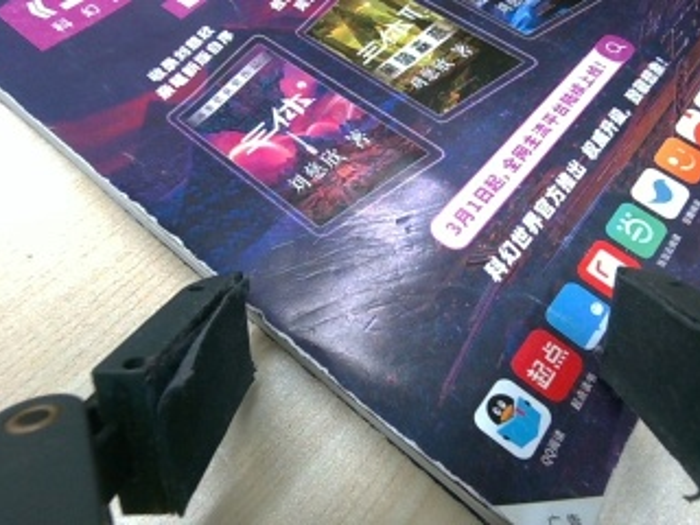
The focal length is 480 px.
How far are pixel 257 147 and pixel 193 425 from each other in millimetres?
77

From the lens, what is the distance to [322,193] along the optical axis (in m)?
0.118

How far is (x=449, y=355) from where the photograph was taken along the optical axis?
0.320 feet

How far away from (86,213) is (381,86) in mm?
85

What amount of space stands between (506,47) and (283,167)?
0.081 meters

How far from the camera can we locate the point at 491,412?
9.2 centimetres

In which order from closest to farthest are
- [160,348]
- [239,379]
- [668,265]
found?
[160,348] → [239,379] → [668,265]

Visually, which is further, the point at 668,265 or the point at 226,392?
the point at 668,265

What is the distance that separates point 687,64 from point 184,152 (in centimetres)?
15.2

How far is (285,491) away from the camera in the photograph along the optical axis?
9.4 cm

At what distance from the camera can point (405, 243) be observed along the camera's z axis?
11.1 centimetres

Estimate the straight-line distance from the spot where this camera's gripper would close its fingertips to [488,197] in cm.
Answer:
2.9

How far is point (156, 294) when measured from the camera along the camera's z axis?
0.375ft

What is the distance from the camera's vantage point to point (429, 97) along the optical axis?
5.24 inches

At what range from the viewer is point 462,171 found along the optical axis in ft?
0.395

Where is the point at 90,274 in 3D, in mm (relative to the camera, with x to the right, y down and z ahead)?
(-61, 3, 117)

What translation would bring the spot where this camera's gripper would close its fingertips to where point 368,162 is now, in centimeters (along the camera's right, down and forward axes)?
(-1.4, -3.3, 1.0)

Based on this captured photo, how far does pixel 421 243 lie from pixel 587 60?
8.6 centimetres

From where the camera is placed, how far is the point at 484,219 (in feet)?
0.372

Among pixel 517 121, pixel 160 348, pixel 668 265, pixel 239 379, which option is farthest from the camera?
pixel 517 121

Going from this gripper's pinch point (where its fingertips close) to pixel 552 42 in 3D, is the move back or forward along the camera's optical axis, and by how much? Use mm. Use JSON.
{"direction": "forward", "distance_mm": 32}

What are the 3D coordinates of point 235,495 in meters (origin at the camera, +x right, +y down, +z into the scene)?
(-0.022, 0.045, 0.094)

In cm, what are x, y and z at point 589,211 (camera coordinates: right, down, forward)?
(6.0, -1.3, 11.4)

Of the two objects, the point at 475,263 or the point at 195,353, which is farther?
the point at 475,263

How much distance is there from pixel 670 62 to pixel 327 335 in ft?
0.450

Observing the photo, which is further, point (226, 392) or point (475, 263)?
point (475, 263)

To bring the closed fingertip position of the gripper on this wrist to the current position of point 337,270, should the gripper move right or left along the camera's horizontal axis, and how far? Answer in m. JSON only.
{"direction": "left", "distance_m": 0.022}
